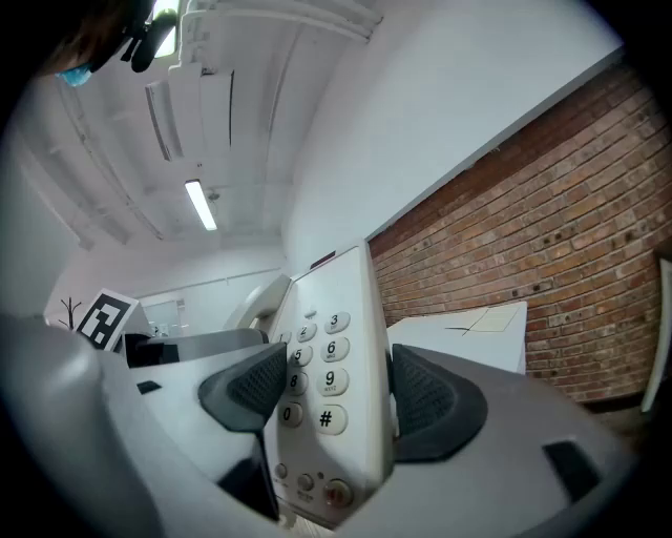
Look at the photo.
- Work out how far pixel 374,159 is from the camera's viewpoint.
- 93.8 cm
- How far is pixel 471,202 from where the picture was taken?
- 63.0 cm
- In terms of distance to the camera, which is greater: pixel 454,272 or pixel 368,156?
- pixel 368,156
- What is the distance between the camera and pixel 353,344?
- 8.6 cm
- How much distance separates the camera from pixel 370,207?
- 108.3 cm
- If you stretched a string from pixel 374,159 straight to pixel 368,156, how long would it be?
- 7.2 cm
- What's the depth of pixel 210,199 in this frame?
- 188.7 cm
- what is distance between pixel 471,202 and pixel 210,199
- 294.6 cm
